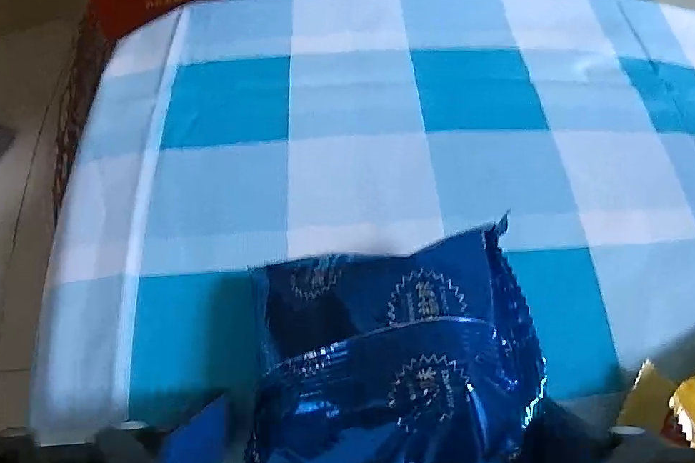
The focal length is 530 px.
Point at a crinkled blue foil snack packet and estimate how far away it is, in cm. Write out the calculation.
Position in the image: (386, 428)
Opposite edges: (247, 447), (539, 414)
Span in pixels = √((539 - 247)² + (447 - 414)²) = 294 px
True span ≈ 7.2 cm
Distance from the camera = focal length × true span / span in pixels = 530 × 7.2 / 294 = 13.0 cm
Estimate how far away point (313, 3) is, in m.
0.24
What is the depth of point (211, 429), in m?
0.12
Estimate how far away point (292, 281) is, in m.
0.14
